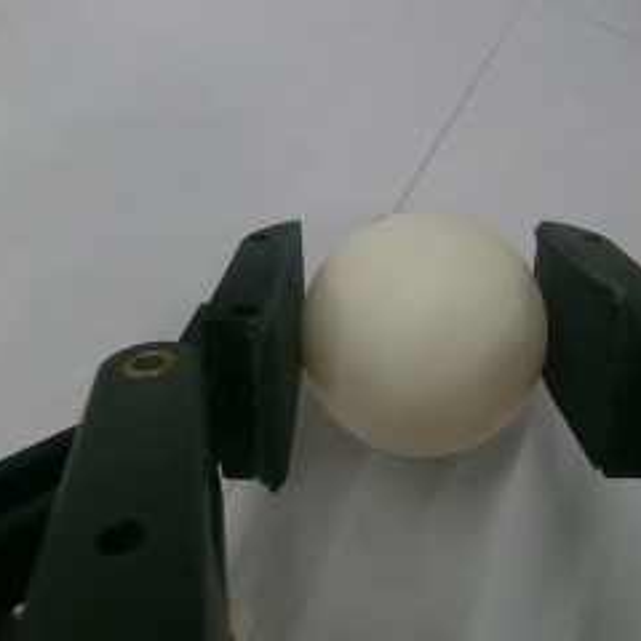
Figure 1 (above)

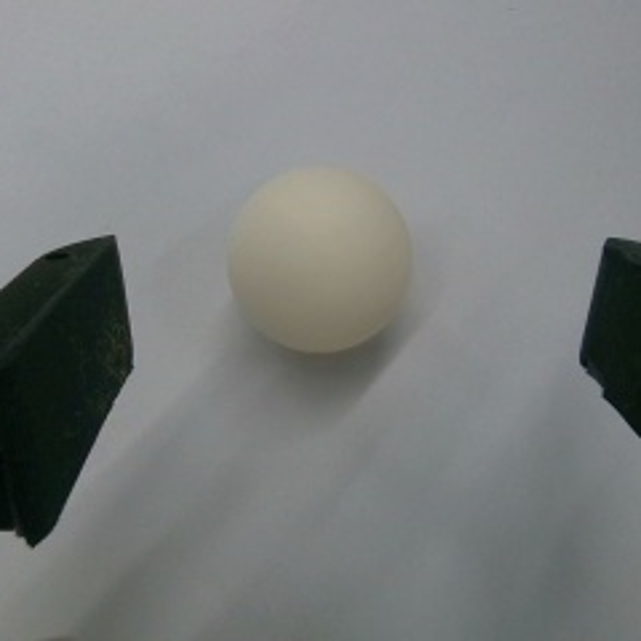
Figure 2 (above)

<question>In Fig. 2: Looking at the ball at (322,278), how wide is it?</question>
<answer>About 3.8 centimeters.</answer>
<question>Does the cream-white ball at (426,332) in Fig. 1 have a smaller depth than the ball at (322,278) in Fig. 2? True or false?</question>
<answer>True.</answer>
